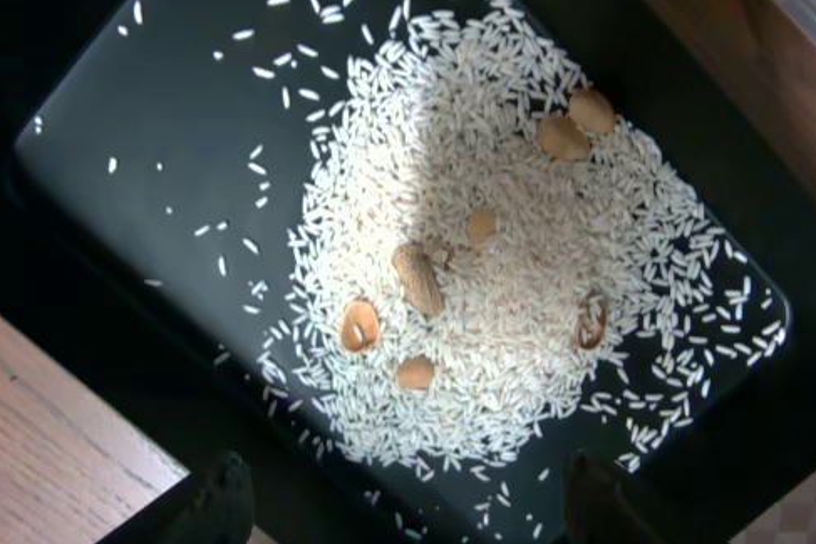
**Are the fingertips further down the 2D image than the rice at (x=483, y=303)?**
yes

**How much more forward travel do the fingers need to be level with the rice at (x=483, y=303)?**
10.0cm

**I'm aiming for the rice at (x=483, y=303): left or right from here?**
right

